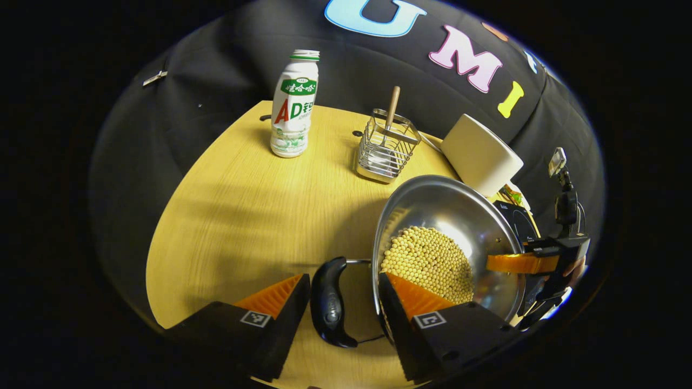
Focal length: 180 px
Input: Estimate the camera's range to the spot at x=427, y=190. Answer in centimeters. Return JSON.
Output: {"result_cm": 22.0}
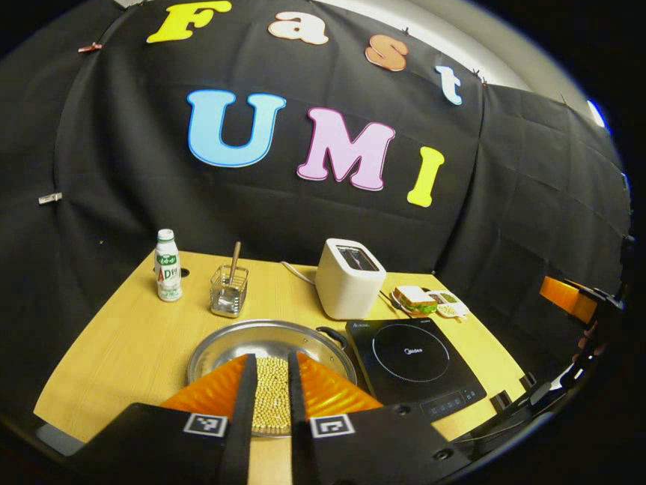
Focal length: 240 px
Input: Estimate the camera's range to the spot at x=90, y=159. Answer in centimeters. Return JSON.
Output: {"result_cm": 49.3}
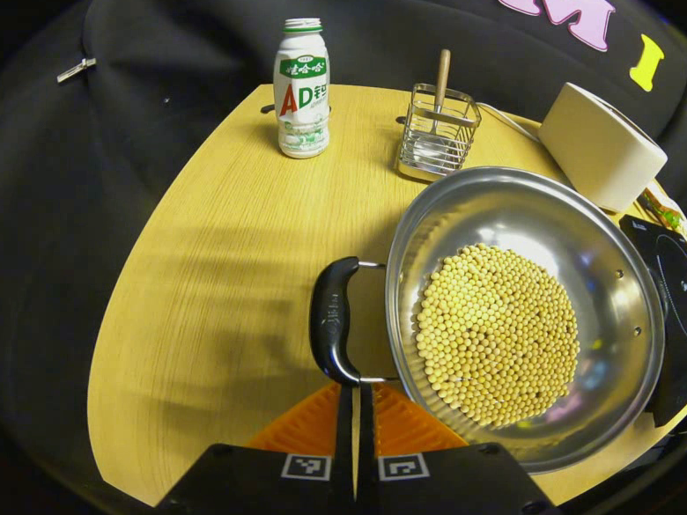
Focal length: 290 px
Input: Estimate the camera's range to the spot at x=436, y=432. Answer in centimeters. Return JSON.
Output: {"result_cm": 8.5}
